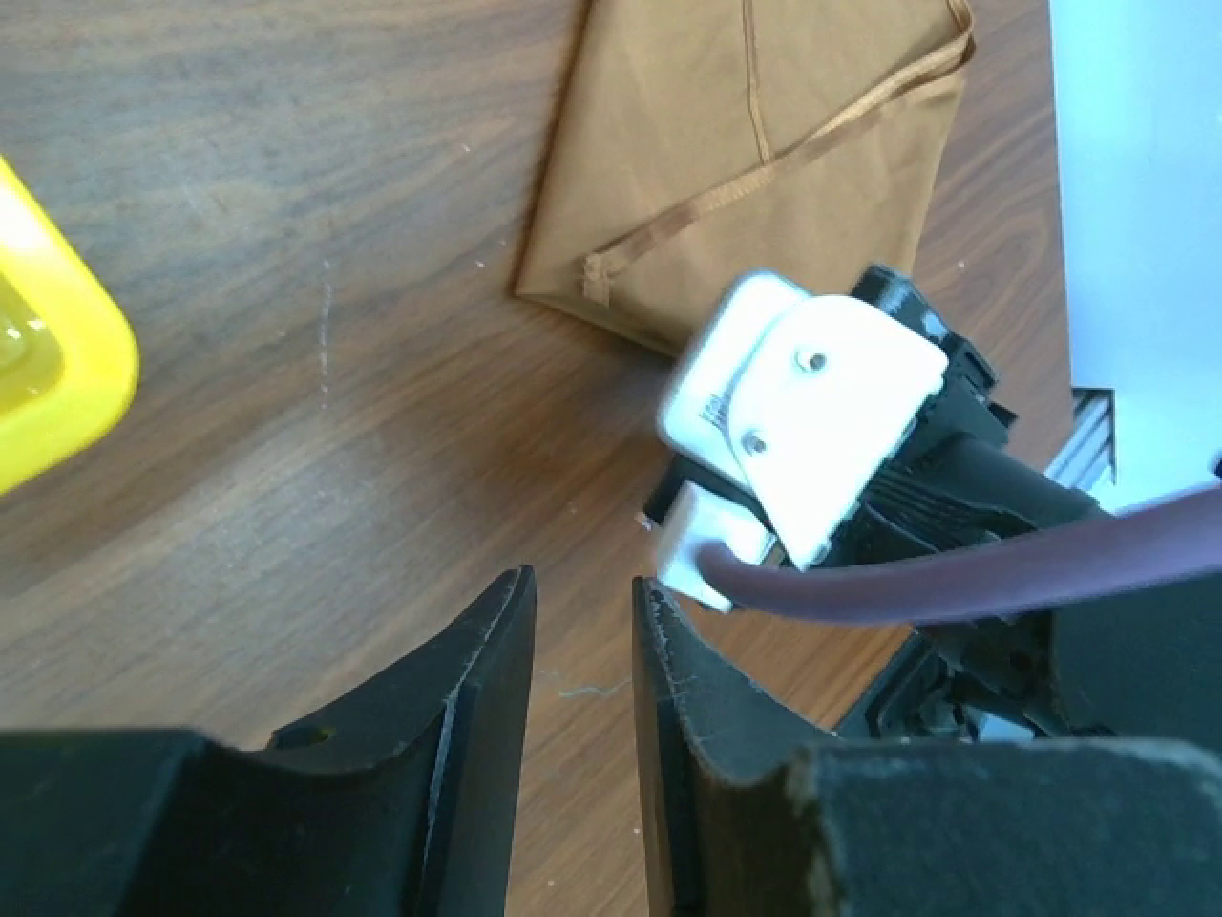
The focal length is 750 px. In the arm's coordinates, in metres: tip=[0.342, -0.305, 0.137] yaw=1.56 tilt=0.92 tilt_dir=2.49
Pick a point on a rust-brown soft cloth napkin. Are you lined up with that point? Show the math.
Rust-brown soft cloth napkin: pixel (739, 134)
Spot straight below the gripper: (363, 494)
Offset right in the image ≈ 0.168 m
Offset up in the image ≈ 0.141 m
Image right, in the arm's axes = (cos(yaw), sin(yaw)) = (cos(1.56), sin(1.56)) = (0.011, 1.000)
Image up, in the arm's axes = (-sin(yaw), cos(yaw)) = (-1.000, 0.011)
Move = offset right × image right + offset up × image up = 0.168 × (0.011, 1.000) + 0.141 × (-1.000, 0.011) = (-0.139, 0.170) m
Target = tip + move = (0.342, -0.305) + (-0.139, 0.170) = (0.203, -0.135) m
Length of the move = √((-0.139)² + 0.170²) = 0.220 m
Lined up (within 0.02 m)? 0.220 ≥ 0.02, so no
